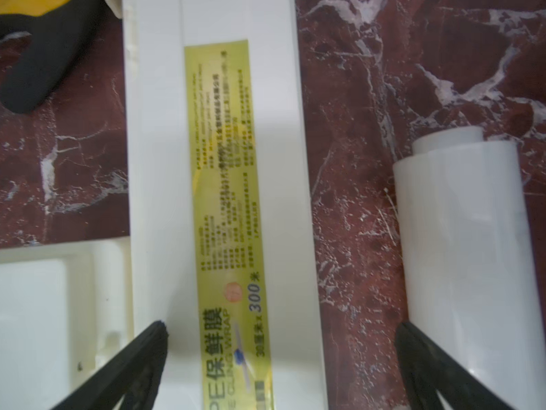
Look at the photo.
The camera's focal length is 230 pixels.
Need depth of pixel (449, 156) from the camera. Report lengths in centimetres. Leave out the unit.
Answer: 13.8
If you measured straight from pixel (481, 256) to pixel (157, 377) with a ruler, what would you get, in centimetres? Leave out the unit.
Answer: 18.0
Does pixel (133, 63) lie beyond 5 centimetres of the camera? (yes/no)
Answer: yes
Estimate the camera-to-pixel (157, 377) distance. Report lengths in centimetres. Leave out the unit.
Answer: 9.0
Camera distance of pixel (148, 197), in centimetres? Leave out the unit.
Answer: 10.2
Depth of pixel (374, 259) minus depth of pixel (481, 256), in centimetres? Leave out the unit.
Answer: 5.1
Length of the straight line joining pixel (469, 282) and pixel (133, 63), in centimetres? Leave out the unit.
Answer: 21.6
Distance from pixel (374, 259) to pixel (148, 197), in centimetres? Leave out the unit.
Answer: 16.8
